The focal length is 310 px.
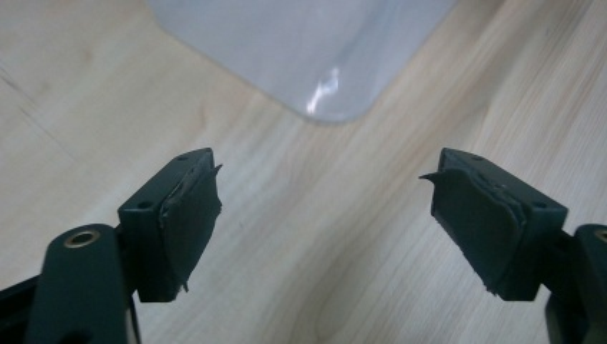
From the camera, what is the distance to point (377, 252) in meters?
0.15

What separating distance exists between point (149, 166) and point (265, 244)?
8.0cm

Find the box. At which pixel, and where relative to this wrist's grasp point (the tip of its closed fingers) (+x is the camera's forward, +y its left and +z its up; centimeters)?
[315, 65], offset (8.4, 0.2, 6.9)

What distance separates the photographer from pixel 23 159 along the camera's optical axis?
0.18 metres

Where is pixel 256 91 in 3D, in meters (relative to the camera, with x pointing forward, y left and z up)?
(0.189, 0.028, 0.049)

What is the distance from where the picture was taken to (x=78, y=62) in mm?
207

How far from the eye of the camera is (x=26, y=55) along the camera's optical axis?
0.698ft

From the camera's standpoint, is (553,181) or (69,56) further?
(69,56)

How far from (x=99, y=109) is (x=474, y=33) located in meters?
0.24

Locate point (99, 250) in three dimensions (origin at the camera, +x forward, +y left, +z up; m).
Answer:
(0.065, 0.043, -0.016)

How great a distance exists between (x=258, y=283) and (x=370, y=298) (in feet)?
0.17

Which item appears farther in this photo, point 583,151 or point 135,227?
point 583,151

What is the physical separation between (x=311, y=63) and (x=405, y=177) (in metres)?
0.09

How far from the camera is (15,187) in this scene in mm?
171

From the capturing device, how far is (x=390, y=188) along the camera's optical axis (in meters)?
0.16

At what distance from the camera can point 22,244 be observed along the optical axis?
0.518 ft

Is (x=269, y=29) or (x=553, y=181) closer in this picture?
(x=553, y=181)

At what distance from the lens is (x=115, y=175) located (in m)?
0.17
